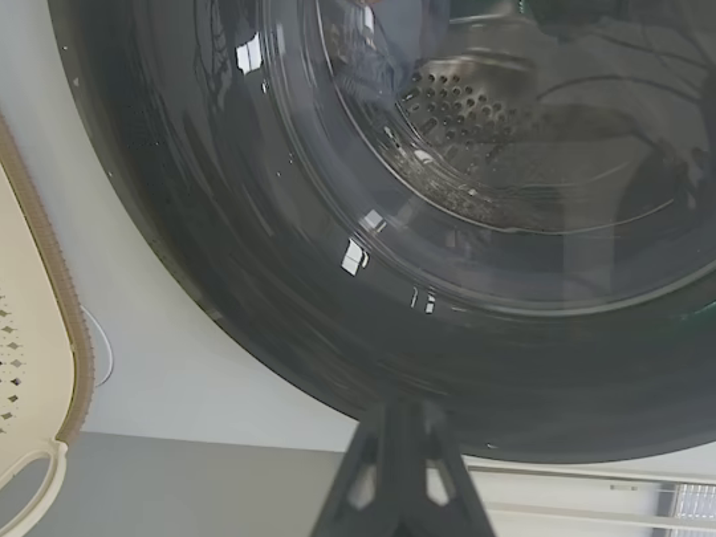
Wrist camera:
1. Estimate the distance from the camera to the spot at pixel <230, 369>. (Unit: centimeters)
47.8
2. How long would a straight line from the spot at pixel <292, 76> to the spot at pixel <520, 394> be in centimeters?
21.9
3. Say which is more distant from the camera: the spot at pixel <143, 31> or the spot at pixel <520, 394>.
spot at pixel <520, 394>
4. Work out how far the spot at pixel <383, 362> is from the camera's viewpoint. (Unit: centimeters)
37.9
